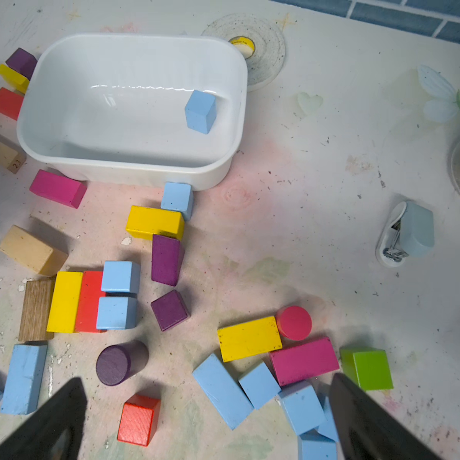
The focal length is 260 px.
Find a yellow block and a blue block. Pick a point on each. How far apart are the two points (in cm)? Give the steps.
Yellow block: at (247, 339), depth ≈ 25.8 cm
Blue block: at (216, 382), depth ≈ 24.9 cm
Offset across the image ≈ 4.7 cm
Depth offset = 25.8 − 24.9 = 0.9 cm
Distance = √(offset across the image² + depth offset²) = √(4.7² + 0.9²) = 4.8 cm
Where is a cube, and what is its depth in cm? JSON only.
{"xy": [201, 104], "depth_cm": 31.4}
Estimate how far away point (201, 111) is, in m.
0.31
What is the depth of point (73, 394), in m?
0.09
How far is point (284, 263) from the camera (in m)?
0.29
